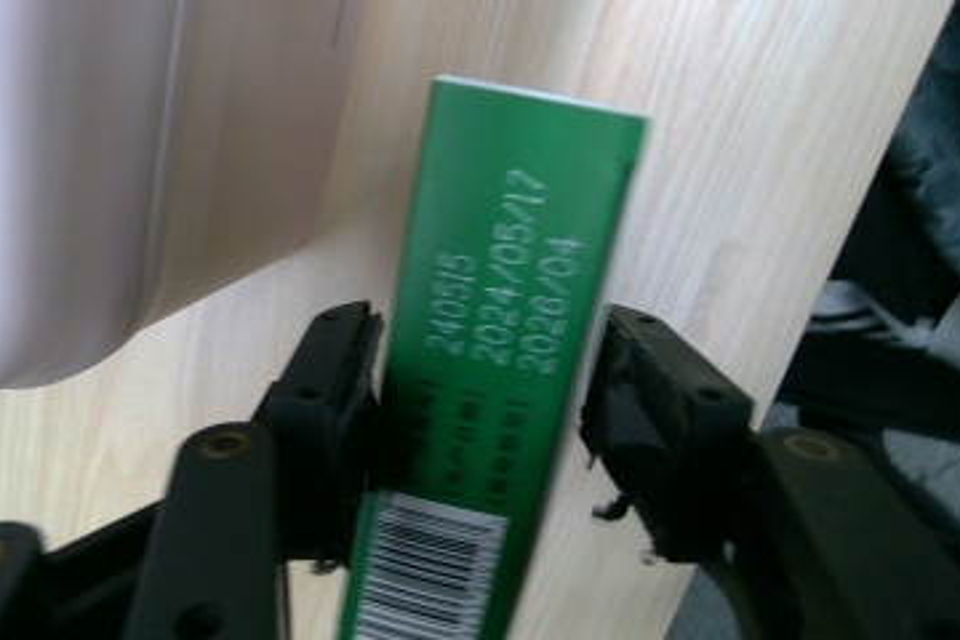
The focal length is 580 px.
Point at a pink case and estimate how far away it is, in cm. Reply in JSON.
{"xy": [12, 188], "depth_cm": 7.5}
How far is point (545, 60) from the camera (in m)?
0.199
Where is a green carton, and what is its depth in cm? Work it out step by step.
Location: (508, 281)
Edges: (387, 356), (571, 390)
Apparent size = sqrt((571 - 387)**2 + (390 - 356)**2) = 187 px
True size ~ 2.7 cm
Distance = focal length * true size / apparent size = 580 * 2.7 / 187 = 8.4 cm
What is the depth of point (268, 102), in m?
0.138
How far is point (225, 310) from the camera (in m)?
0.234
